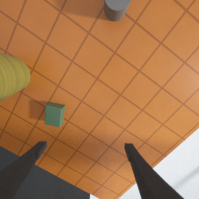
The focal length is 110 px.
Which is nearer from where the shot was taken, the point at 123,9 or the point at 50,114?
the point at 123,9

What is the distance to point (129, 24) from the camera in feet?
0.608

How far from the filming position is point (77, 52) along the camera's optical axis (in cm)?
20.0

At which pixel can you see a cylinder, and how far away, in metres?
(115, 9), 0.146 metres

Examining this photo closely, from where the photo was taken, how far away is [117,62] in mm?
204

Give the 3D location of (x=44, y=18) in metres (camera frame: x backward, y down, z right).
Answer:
(-0.186, -0.133, -0.090)

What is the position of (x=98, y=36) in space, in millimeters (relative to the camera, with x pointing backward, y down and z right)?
(-192, -105, -2)

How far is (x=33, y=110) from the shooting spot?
0.236 m

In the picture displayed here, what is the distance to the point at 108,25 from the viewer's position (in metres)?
0.187

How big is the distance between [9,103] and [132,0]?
0.958 ft

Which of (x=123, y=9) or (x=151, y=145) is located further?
(x=151, y=145)

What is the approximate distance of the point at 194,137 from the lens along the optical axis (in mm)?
1080

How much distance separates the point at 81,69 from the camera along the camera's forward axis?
0.209 metres

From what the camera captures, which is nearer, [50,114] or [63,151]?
[50,114]

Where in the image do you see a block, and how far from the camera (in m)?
[54,114], 0.212 m

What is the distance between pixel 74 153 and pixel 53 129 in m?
0.076

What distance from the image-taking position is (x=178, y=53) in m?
0.197

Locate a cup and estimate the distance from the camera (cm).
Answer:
(0, 75), 13.8 cm

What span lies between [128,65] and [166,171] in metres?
1.440

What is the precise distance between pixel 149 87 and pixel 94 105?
0.357 feet
